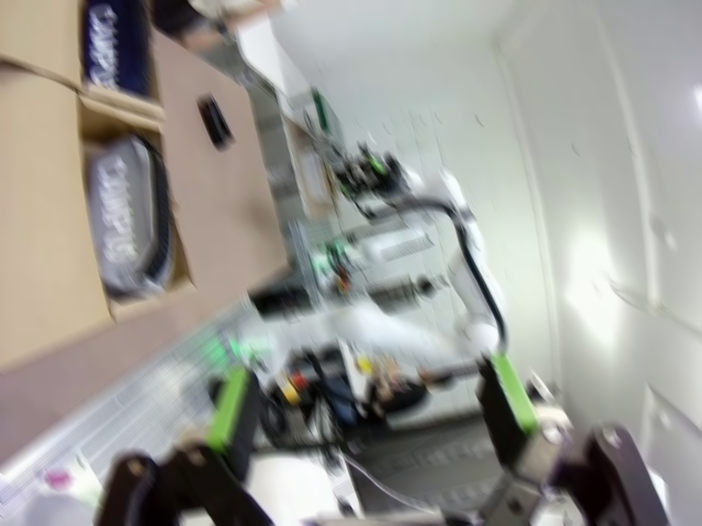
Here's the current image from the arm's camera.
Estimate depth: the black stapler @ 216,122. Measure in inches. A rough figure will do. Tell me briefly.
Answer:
33 in from the camera.
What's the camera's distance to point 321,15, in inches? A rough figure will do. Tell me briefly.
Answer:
It's 91 in away.
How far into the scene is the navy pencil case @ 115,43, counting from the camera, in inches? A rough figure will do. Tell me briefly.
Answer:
It's 14 in away.
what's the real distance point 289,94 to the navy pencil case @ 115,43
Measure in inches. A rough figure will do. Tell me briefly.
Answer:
About 73 in apart.
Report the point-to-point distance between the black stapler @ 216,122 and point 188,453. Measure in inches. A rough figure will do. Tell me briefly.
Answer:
About 35 in, straight-line.
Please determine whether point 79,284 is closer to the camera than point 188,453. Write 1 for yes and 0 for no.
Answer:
0
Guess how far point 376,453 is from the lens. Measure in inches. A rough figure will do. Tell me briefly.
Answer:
Around 131 in.
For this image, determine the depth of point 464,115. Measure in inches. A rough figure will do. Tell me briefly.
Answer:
Around 123 in.
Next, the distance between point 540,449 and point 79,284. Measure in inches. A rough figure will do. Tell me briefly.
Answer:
About 14 in apart.
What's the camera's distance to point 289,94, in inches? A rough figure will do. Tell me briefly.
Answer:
Looks like 82 in.
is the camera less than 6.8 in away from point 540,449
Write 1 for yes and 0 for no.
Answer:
1
